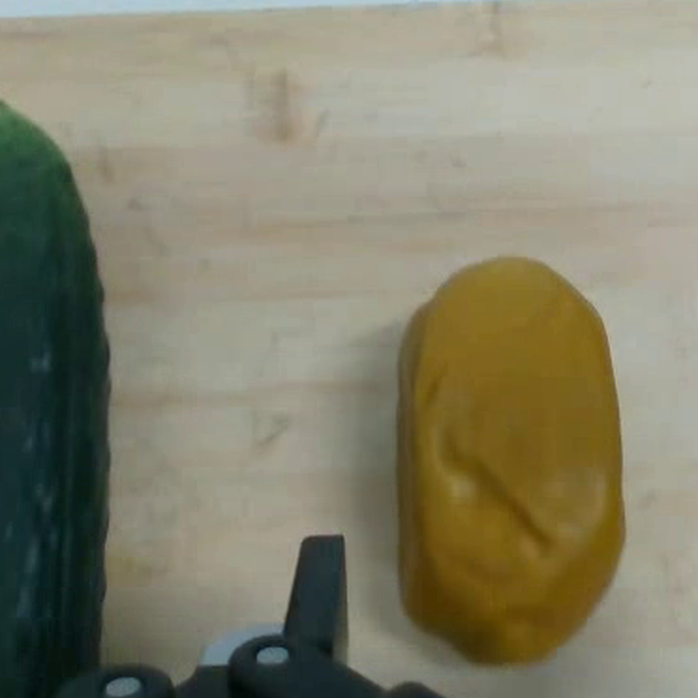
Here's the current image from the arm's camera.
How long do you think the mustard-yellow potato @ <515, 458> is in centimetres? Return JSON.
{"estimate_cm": 9.0}

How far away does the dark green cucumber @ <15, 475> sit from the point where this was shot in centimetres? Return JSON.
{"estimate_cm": 25.3}

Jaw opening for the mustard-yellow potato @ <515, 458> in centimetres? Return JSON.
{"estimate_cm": 4.9}

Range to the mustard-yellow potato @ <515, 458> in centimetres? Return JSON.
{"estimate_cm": 23.6}

